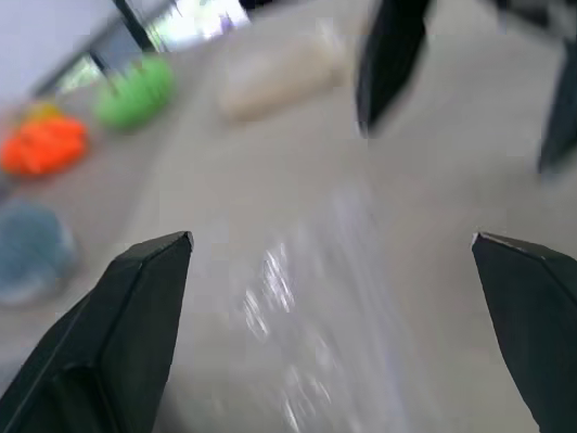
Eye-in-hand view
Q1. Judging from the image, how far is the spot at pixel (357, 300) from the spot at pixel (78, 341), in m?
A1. 0.149m

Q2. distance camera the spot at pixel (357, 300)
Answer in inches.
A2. 7.7in

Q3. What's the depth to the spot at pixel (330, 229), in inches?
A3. 9.2in

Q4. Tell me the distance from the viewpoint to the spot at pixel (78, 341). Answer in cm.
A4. 6.2cm

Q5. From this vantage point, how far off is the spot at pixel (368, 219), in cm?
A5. 23.1cm

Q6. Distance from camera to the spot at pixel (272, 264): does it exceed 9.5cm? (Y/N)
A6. Y

